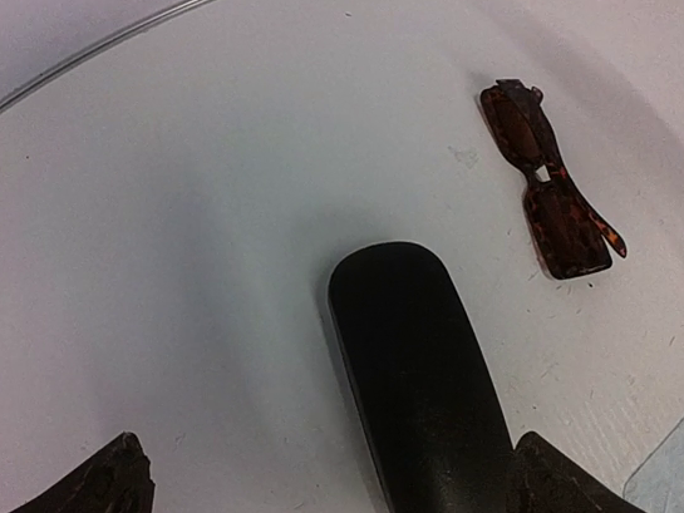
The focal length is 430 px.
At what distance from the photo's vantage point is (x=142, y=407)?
207 millimetres

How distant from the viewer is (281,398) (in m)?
0.208

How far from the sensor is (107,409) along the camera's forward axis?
20.6 centimetres

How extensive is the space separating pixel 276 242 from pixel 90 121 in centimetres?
19.9

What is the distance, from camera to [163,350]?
8.63 inches

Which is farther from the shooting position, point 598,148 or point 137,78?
point 137,78

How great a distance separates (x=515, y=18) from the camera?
1.058 ft

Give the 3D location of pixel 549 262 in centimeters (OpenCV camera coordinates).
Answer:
(11.8, 0.4, 22.6)

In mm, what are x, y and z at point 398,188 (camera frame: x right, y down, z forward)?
(34, -41, 254)

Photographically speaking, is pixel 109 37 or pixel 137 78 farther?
pixel 109 37

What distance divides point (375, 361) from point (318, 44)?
250mm

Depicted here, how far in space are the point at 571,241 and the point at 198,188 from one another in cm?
22.7

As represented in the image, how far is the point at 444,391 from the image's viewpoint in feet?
0.575

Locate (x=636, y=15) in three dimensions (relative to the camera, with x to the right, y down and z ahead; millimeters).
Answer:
(320, -256, 335)

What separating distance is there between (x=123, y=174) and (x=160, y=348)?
0.421ft

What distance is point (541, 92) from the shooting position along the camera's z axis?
26.8 cm

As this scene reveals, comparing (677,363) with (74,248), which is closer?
(677,363)

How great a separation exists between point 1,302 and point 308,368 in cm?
22.2

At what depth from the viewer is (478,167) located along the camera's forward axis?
0.259 meters

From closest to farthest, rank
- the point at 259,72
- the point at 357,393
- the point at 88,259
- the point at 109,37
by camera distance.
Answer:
the point at 357,393 → the point at 88,259 → the point at 259,72 → the point at 109,37

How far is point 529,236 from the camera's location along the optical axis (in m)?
0.239

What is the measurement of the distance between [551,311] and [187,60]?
32.3 cm

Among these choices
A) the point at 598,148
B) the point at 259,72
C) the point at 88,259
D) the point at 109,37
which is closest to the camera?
the point at 88,259
